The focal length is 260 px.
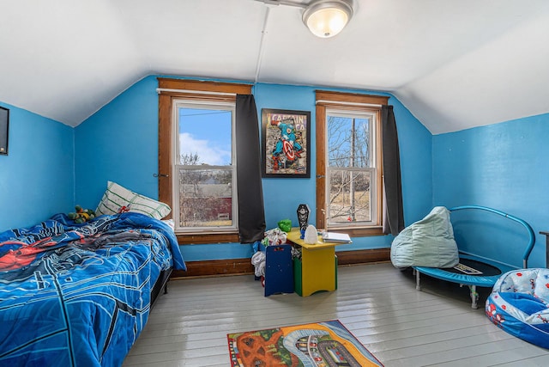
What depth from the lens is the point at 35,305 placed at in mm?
1079

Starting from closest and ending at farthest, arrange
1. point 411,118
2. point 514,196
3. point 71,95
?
point 71,95
point 514,196
point 411,118

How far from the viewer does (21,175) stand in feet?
7.41

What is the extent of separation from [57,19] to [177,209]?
2135mm

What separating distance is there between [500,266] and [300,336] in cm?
262

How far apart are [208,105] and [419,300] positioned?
333 cm

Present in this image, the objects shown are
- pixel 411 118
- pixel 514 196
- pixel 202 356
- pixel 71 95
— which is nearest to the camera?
pixel 202 356

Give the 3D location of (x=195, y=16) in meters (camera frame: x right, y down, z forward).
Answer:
(-0.67, -1.40, 2.17)

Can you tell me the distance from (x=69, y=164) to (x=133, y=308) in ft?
7.43

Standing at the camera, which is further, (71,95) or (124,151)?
(124,151)

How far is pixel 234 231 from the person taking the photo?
340cm

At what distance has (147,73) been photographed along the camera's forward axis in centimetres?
313

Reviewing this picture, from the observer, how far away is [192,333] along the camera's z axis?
2082mm

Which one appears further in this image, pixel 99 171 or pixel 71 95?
pixel 99 171

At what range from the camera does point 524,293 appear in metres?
2.25

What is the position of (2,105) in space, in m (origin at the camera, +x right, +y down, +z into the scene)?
(-2.16, -0.62, 2.05)

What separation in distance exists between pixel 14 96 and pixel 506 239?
5.18 m

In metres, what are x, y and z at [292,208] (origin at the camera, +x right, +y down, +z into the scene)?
(0.25, 0.34, 3.54)

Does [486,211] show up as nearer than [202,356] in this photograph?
No

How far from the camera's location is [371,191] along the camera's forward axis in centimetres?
394

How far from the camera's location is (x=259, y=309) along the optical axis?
2463mm

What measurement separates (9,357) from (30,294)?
0.25m

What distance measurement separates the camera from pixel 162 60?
287cm
